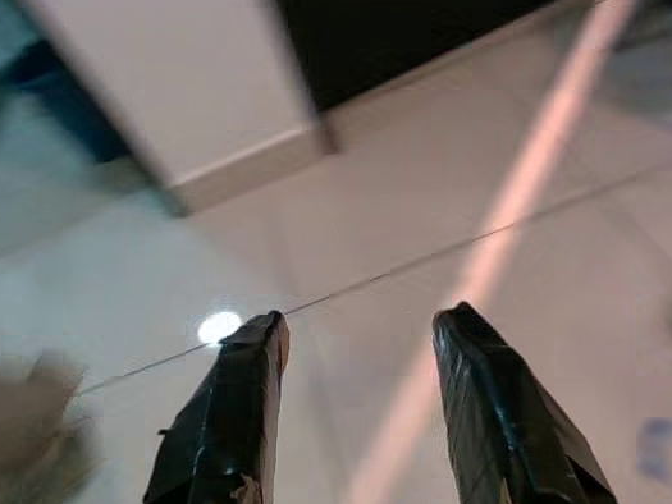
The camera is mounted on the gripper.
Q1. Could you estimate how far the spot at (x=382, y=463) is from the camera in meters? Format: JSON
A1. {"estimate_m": 0.726}

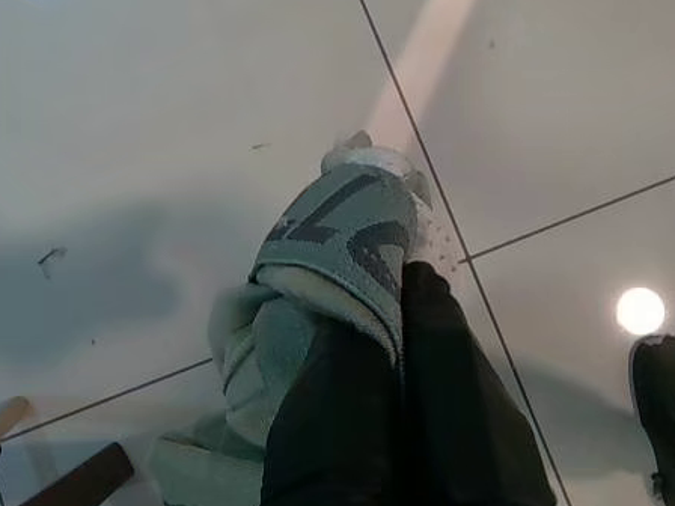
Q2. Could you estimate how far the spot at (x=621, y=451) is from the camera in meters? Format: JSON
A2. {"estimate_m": 0.663}

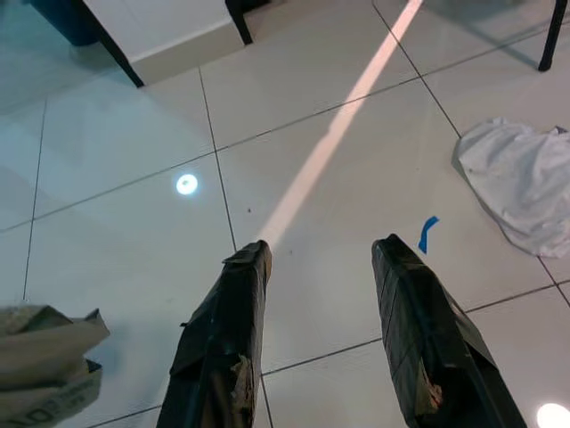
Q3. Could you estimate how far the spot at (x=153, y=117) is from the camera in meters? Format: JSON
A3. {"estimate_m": 1.061}

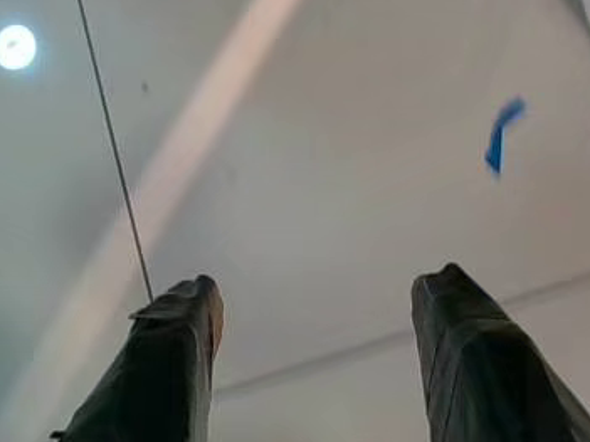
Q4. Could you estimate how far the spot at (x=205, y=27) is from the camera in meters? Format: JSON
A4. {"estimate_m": 0.811}

